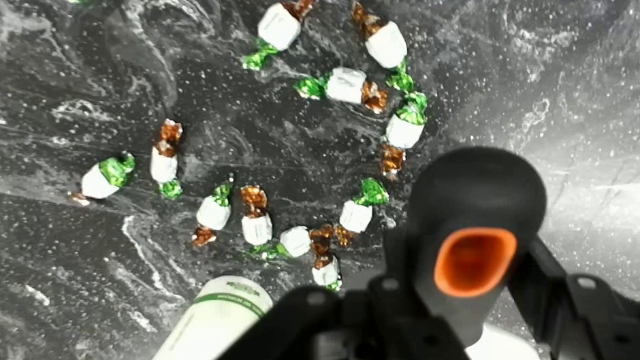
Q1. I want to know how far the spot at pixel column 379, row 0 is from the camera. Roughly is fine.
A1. 0.29m

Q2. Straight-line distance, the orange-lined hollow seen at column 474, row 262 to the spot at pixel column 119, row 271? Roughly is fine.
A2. 0.35m

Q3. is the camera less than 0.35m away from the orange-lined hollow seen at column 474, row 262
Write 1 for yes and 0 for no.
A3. 1

